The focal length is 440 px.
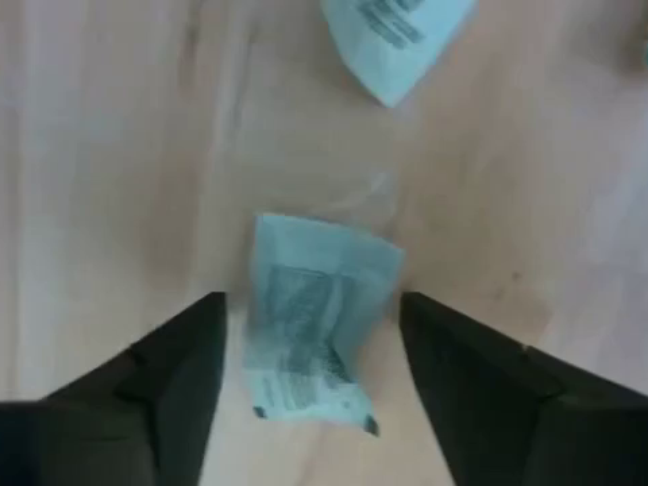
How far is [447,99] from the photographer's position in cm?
9.7

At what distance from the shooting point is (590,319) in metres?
0.11

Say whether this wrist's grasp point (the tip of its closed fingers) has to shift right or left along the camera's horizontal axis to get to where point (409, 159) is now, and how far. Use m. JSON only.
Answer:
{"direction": "right", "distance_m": 0.019}

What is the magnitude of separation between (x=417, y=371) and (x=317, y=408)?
0.097ft

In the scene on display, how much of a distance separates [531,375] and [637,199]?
6.0 cm

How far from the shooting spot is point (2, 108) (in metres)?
0.09

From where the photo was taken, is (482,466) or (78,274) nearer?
(482,466)

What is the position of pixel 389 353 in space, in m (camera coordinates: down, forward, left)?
(0.029, 0.117, -0.017)

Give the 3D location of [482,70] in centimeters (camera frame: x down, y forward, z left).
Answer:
(-3.6, 9.5, -3.3)

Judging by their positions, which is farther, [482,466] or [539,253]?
[539,253]

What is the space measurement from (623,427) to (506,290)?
0.202ft

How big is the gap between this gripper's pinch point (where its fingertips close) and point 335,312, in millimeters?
4

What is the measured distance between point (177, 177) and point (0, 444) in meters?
0.08

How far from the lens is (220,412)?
0.402 feet

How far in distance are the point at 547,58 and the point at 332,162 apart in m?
0.05

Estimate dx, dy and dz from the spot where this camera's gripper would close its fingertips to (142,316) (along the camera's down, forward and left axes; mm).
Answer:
(1, 2, 48)

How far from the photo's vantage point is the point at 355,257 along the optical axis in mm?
105

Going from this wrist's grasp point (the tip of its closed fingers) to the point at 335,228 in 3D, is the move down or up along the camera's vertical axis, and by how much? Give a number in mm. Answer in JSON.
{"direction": "up", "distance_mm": 22}

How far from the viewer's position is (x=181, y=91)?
0.09 metres

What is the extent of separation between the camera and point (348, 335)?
109 millimetres

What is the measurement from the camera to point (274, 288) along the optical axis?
10.6 cm

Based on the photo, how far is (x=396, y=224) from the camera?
0.346 feet

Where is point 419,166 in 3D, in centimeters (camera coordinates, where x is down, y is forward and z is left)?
(-1.7, 10.1, -2.1)
